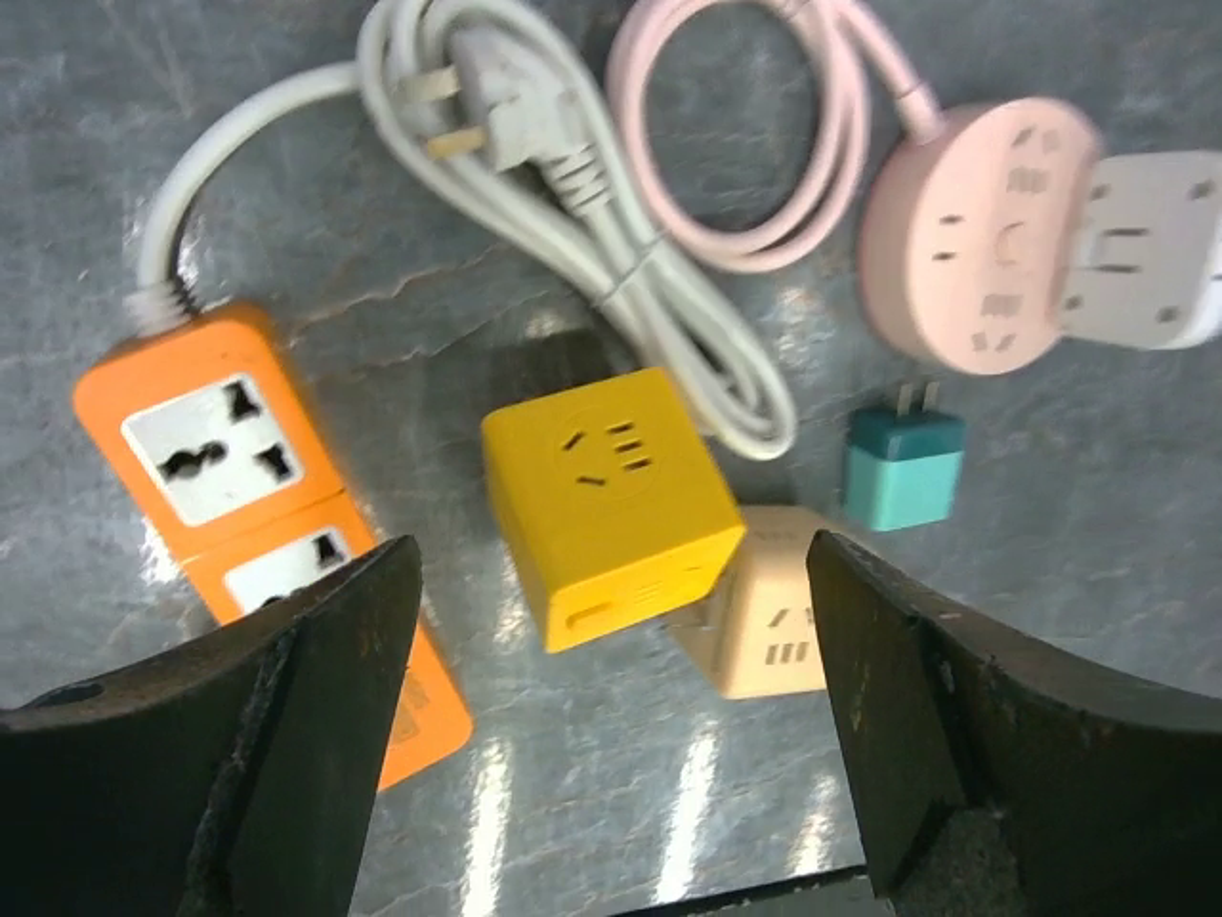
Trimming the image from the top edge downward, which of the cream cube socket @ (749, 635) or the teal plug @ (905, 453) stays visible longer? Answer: the cream cube socket
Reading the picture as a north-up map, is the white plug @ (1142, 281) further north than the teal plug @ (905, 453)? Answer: yes
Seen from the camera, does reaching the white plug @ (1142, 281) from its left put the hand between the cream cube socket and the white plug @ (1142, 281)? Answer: yes
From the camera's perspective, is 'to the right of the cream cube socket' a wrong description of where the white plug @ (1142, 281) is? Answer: no
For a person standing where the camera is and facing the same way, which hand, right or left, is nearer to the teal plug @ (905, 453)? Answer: right
